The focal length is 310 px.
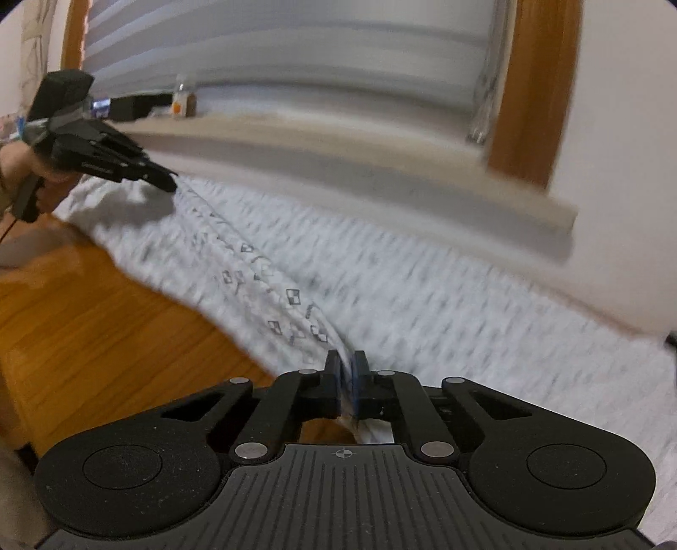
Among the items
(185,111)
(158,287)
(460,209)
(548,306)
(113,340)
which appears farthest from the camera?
(185,111)

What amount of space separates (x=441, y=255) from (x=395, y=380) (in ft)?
0.918

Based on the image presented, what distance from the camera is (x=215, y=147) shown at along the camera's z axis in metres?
0.474

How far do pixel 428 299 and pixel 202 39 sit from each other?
0.652 meters

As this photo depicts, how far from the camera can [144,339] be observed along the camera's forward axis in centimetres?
18.5

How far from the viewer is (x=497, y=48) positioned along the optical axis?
0.961ft

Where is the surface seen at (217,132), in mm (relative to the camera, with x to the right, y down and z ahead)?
(-188, -226, 410)

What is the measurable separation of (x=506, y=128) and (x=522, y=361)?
9.72 inches

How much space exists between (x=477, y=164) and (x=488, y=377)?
0.889ft

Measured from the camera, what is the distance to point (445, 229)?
1.246 feet

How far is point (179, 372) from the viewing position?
0.172 metres

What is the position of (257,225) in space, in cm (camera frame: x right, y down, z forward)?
(-9.4, -6.4, 33.6)

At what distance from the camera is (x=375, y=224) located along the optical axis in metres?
0.414

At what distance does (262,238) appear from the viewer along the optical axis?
1.039ft

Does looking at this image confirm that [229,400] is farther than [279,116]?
No

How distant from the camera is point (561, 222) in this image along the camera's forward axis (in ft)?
0.927

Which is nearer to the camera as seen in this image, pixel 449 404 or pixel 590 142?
pixel 449 404

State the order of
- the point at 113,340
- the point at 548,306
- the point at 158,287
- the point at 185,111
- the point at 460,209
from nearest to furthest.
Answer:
1. the point at 113,340
2. the point at 158,287
3. the point at 548,306
4. the point at 460,209
5. the point at 185,111

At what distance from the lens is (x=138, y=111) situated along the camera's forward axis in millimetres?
473

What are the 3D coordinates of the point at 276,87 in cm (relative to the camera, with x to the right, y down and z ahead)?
(-11.2, -32.9, 45.5)

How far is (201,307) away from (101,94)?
39.94 inches

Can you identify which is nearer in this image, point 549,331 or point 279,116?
point 549,331

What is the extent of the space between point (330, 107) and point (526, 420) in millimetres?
492
